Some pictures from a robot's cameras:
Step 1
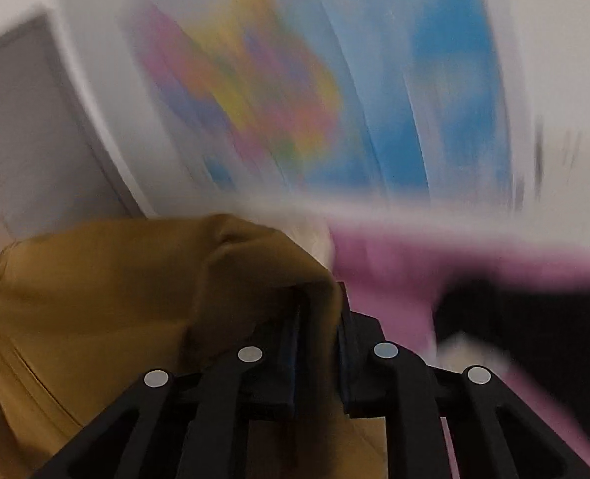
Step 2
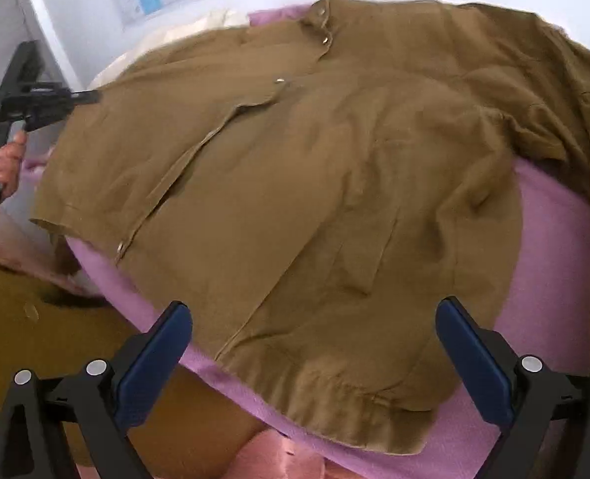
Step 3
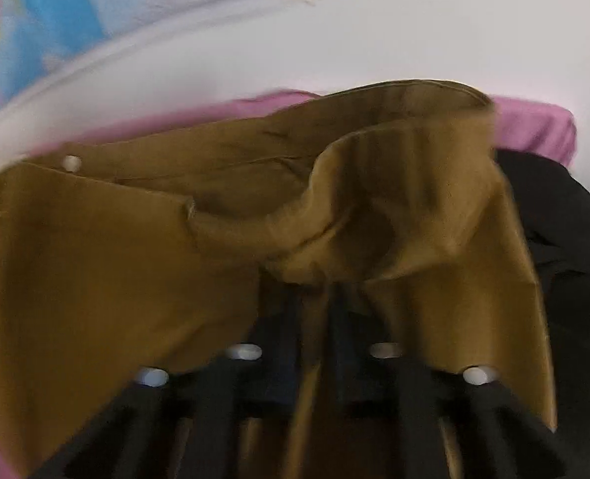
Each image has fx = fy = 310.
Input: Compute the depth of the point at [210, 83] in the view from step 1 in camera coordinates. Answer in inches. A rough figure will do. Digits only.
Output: 25
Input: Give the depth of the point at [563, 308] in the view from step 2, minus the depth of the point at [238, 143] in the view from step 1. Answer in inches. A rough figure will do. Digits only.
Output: -23
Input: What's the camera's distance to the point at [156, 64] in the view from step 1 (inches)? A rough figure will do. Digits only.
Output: 28
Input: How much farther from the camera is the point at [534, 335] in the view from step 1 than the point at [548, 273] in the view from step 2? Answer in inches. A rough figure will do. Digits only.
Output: 6
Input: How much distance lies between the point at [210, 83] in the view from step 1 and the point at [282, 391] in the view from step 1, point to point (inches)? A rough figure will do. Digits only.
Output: 28
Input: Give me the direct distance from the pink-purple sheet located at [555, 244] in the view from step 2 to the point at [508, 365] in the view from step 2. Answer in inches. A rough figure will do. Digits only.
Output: 7
